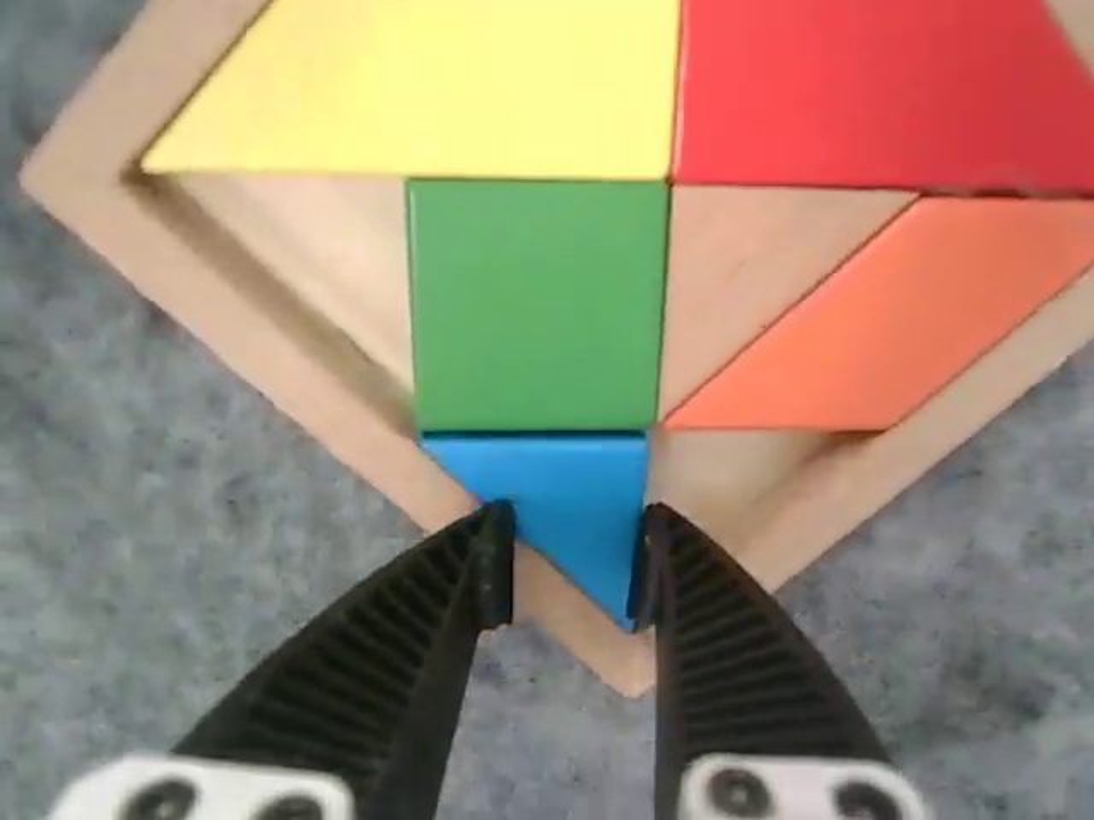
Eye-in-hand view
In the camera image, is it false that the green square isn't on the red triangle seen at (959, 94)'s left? yes
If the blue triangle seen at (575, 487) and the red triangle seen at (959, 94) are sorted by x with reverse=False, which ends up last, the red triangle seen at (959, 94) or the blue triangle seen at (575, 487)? the red triangle
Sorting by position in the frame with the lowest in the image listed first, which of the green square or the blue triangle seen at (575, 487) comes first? the blue triangle
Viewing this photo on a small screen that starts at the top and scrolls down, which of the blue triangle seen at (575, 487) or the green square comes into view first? the green square
